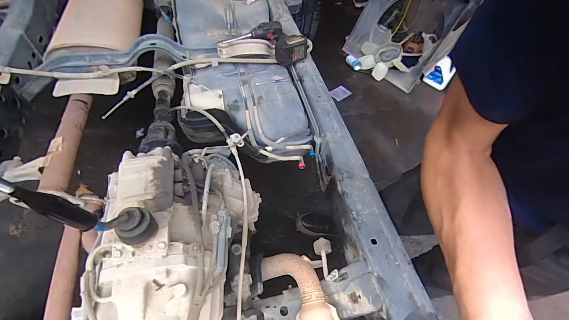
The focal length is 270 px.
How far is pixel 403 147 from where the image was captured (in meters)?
1.658

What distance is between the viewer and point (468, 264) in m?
0.280

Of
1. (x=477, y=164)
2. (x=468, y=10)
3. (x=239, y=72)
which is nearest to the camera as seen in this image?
(x=477, y=164)

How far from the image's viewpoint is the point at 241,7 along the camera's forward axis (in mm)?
1205

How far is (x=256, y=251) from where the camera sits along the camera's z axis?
1.168 meters

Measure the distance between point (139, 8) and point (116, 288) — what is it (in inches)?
57.99

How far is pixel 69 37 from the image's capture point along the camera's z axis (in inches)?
46.85

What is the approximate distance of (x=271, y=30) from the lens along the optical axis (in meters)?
1.131

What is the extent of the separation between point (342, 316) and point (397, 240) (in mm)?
247

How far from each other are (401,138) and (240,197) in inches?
50.86

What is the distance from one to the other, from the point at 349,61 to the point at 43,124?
2073 mm

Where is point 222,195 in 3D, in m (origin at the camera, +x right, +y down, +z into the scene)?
(-0.154, 0.089, 0.684)

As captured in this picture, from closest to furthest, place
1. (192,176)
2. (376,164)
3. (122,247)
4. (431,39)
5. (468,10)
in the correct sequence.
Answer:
1. (122,247)
2. (192,176)
3. (376,164)
4. (468,10)
5. (431,39)

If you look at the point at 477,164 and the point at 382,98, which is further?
the point at 382,98

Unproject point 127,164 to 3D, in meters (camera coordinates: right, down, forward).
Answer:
(-0.341, 0.010, 0.591)

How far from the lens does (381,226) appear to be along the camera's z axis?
0.714 meters

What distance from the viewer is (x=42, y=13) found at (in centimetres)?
110.4

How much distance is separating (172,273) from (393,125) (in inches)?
64.02

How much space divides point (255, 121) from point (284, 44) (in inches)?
12.22

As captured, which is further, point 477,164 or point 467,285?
point 477,164

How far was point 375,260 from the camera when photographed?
2.180 feet

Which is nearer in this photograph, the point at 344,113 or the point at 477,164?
the point at 477,164

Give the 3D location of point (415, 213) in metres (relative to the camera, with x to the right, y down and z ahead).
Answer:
(0.331, 0.137, 0.690)
